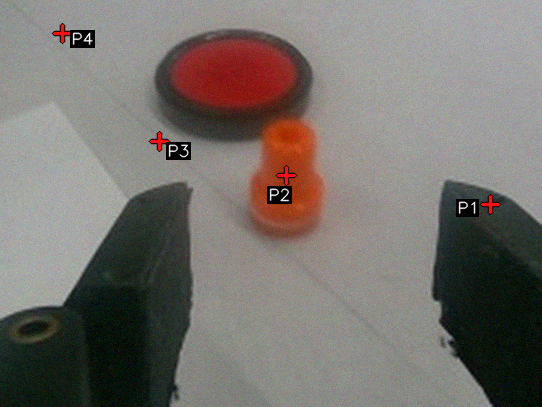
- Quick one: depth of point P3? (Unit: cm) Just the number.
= 23.7
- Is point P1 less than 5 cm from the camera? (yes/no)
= No
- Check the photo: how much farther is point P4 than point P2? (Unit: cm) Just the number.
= 11.1
